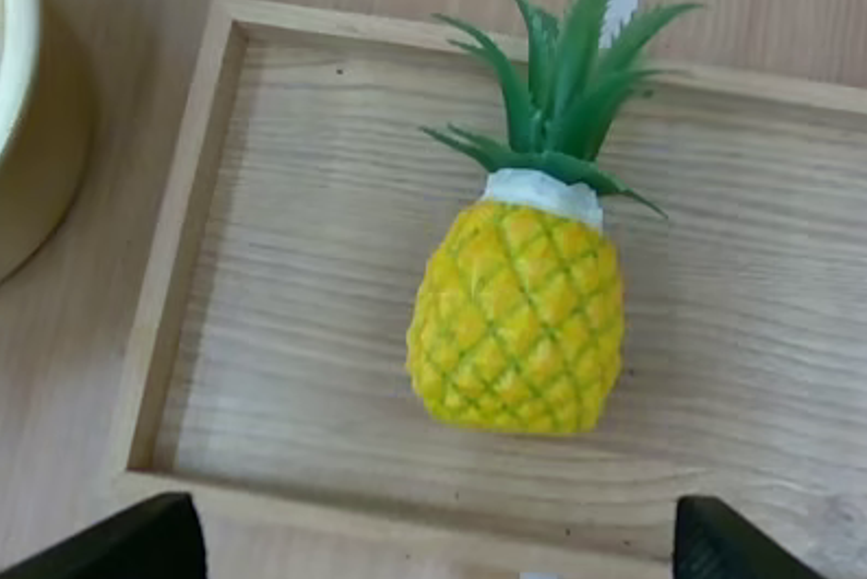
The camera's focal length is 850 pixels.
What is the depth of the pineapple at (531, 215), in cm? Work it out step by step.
Actual size ≈ 11.0 cm
Opposite edges: (494, 429), (567, 9)
Size in pixels = √((567 − 494)² + (429 − 9)²) = 426 px
Distance = focal length × actual size ÷ size in pixels = 850 × 11.0 ÷ 426 = 21.9 cm
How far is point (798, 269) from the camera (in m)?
0.267
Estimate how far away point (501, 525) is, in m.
0.257
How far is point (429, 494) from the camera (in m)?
0.259
